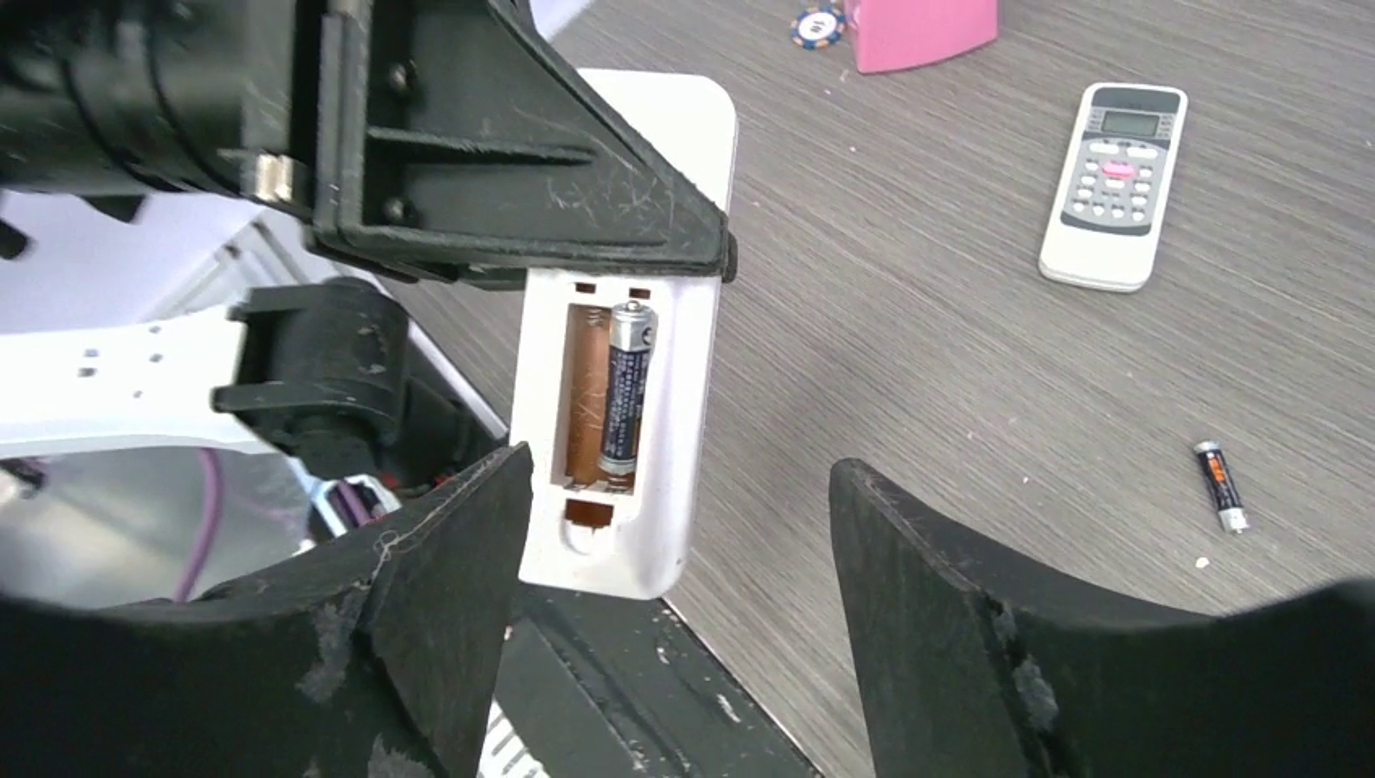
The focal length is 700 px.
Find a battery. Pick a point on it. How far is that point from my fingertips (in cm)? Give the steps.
Where the fingertips would meet: pixel (676, 470), depth ≈ 14.9 cm
Battery: pixel (1210, 449), depth ≈ 32.6 cm
Forward = object depth - fingertip depth = 32.6 - 14.9 = 17.7 cm
Right of the fingertips ≈ 24.7 cm
Down from the fingertips ≈ 1.1 cm
Straight-line distance = √(forward² + right² + down²) = √(17.7² + 24.7² + 1.1²) = 30.4 cm
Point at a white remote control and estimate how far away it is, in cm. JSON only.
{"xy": [1124, 145], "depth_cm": 39.3}
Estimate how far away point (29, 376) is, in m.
0.318
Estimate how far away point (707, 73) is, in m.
0.526
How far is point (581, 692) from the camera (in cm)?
36.5
